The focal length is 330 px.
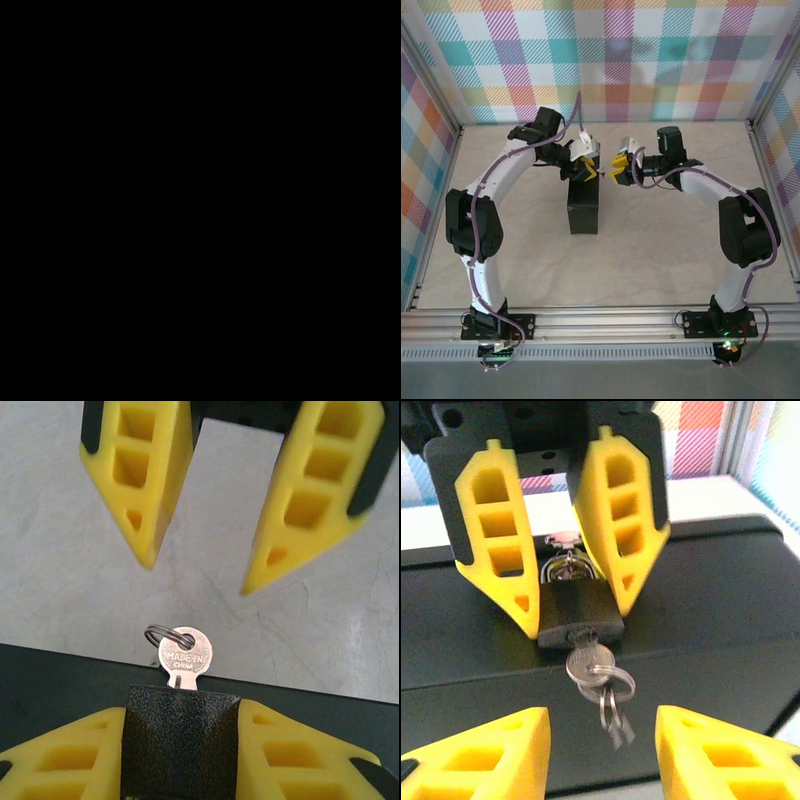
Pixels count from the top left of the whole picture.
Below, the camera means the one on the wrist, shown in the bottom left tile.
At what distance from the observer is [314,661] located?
288 mm

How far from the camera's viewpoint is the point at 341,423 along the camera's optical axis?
8.9 cm

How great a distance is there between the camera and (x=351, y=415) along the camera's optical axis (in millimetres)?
85

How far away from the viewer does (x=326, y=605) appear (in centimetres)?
30.9

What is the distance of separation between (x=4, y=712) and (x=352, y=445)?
0.121m

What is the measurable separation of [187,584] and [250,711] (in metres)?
0.228

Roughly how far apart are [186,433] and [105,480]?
0.037 metres

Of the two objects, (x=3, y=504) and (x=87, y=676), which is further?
(x=3, y=504)

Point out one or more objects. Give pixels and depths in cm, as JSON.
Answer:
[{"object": "silvery key", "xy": [184, 653], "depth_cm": 9.9}]

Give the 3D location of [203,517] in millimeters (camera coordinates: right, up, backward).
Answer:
(3, 85, -337)

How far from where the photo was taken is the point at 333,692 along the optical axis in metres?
0.279

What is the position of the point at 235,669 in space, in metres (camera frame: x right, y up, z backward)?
(0.030, -0.058, -0.280)

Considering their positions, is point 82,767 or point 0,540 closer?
point 82,767

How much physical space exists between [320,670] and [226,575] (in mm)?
118

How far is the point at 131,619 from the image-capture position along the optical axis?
29.1 cm

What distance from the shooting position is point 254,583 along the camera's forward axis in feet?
0.323

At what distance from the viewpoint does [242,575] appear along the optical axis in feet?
1.034

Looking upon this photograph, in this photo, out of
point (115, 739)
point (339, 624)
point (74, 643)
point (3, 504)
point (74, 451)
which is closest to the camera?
point (115, 739)
